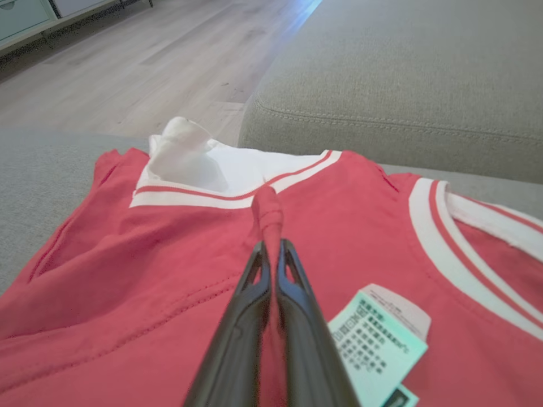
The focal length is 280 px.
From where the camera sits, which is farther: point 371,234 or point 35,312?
point 371,234

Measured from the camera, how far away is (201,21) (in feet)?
6.36

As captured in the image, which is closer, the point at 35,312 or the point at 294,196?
the point at 35,312

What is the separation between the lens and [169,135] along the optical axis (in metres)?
0.16

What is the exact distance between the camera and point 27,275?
0.387 feet

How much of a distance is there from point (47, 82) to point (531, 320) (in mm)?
1945

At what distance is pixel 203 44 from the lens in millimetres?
1592

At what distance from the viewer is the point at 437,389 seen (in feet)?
0.28

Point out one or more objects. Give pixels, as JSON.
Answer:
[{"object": "pale green care label", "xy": [376, 339]}]

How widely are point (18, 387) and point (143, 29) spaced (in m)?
2.37

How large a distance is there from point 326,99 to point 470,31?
0.788 feet

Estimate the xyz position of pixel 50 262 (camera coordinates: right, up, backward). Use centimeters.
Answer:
(-10.2, -2.7, -12.4)

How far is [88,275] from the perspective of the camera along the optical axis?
0.370 feet

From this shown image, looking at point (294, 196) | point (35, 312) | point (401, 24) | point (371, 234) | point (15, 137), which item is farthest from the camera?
point (401, 24)

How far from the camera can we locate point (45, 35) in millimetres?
1840

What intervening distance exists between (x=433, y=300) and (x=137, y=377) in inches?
4.64

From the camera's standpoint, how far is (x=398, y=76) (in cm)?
33.0

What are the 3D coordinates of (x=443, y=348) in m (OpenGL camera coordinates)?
(0.064, -0.054, -0.098)
